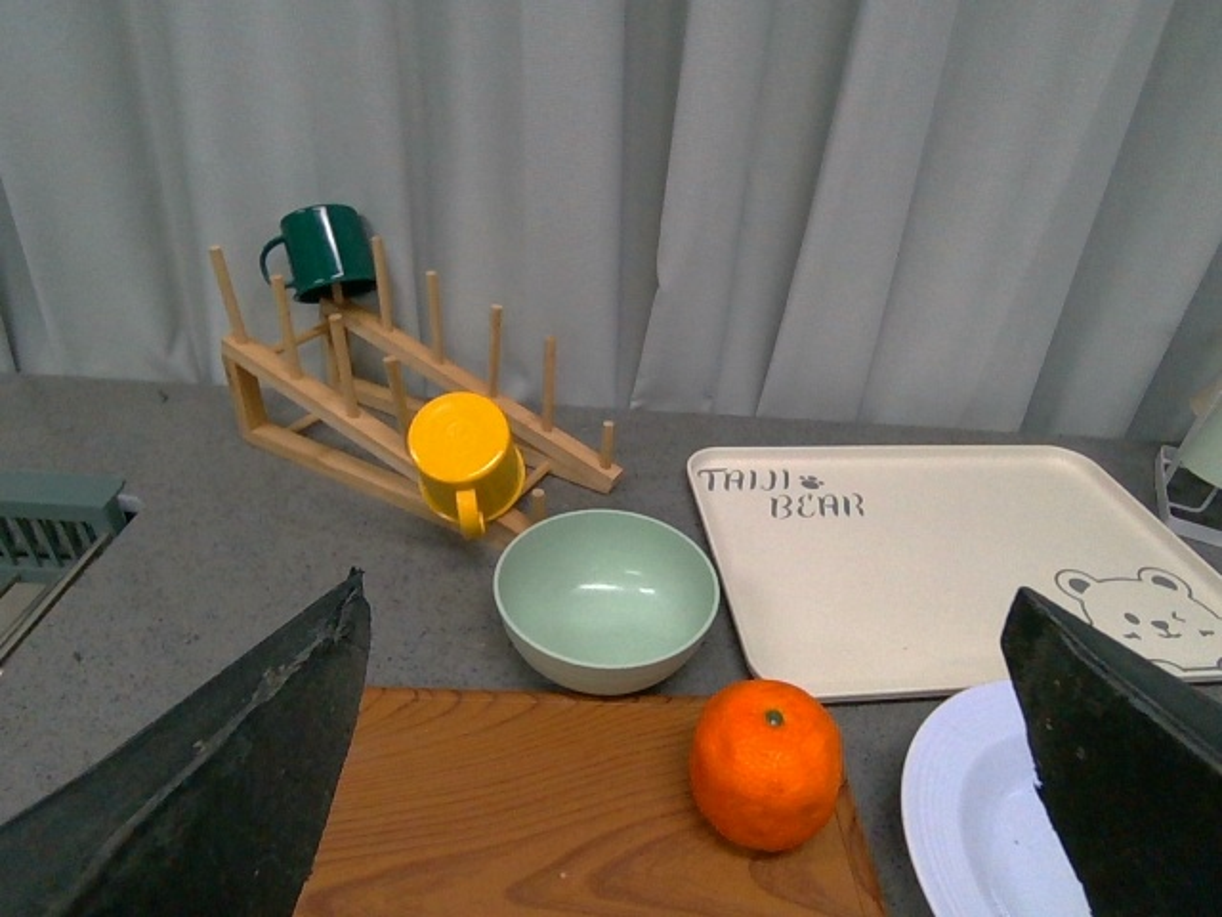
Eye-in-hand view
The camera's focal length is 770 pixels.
**Before the grasp: does the orange fit within a 3 centimeters grip aperture? Yes or no?**
no

**Checking: how far is the orange from my camera right now? I need it in cm.**
34.1

